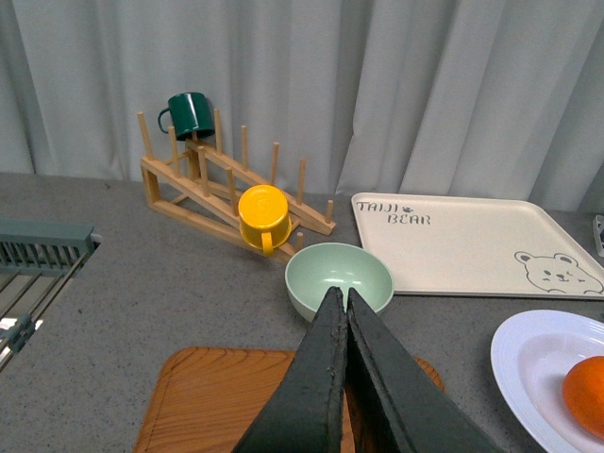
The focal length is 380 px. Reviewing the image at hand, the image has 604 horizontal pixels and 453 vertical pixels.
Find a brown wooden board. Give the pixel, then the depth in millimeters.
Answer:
(218,395), 376 millimeters

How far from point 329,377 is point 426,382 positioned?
1.7cm

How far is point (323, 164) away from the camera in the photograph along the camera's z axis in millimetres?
716

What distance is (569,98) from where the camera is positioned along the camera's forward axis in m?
0.664

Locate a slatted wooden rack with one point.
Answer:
[212,184]

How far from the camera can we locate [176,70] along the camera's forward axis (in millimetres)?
647

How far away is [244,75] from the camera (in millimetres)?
645

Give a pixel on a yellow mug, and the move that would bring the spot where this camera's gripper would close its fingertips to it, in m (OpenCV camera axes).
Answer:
(263, 216), offset (-0.059, -0.039, 0.392)

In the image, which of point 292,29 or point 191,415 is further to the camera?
point 292,29

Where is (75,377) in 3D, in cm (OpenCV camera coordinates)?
(-23.6, 15.3, 39.1)

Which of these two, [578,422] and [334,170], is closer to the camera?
[578,422]

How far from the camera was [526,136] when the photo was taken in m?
0.671

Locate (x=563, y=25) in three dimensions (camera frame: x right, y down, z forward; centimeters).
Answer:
(40.4, -31.9, 57.4)

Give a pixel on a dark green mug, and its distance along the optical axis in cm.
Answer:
(189, 113), 64.9 cm

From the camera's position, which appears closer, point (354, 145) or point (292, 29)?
point (292, 29)

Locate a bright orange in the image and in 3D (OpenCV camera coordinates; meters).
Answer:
(586,395), at (0.275, 0.158, 0.360)

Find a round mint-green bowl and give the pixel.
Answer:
(339,279)

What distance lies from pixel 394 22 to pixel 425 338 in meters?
0.467

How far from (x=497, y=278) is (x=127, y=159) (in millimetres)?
698

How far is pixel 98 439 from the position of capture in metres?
0.342

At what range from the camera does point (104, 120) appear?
69.6 cm

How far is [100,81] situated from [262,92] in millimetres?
289

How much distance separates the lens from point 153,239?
0.600 metres
